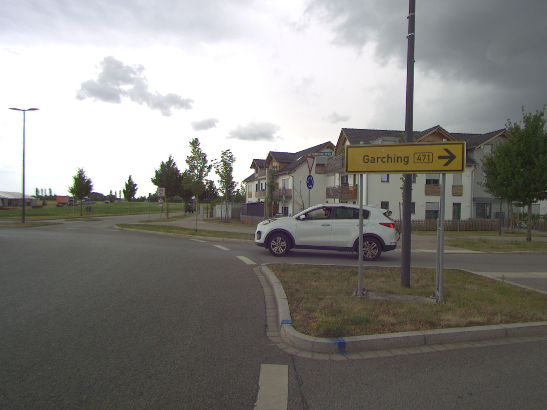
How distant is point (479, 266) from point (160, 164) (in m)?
33.4

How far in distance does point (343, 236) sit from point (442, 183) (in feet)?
89.8

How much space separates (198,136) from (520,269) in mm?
16916

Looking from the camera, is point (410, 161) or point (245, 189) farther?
point (245, 189)

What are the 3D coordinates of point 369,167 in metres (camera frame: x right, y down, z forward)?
(1.52, -0.57, 5.34)

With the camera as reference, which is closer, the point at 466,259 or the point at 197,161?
the point at 466,259

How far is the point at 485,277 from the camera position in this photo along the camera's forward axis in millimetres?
6959

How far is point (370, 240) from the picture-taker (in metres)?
9.82

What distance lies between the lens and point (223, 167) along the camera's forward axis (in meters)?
34.2

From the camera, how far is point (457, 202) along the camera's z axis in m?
33.3

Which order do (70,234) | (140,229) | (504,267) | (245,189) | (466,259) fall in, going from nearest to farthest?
(504,267) → (466,259) → (70,234) → (140,229) → (245,189)

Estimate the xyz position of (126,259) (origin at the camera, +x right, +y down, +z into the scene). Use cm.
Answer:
(-367, 131, 844)

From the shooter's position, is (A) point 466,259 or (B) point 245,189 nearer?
(A) point 466,259

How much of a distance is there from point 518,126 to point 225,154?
2497 cm

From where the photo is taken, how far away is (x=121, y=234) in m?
15.4

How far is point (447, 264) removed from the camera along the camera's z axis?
29.6 feet

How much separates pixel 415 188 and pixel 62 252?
101 feet

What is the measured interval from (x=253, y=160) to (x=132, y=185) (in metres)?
20.3

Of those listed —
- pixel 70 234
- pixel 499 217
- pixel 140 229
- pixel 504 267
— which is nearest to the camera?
pixel 504 267

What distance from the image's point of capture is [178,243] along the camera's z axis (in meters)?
11.9

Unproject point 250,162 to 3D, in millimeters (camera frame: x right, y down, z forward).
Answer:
(-3976, -7108, 58847)

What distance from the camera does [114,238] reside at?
13546 mm

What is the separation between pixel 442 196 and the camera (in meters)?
33.0
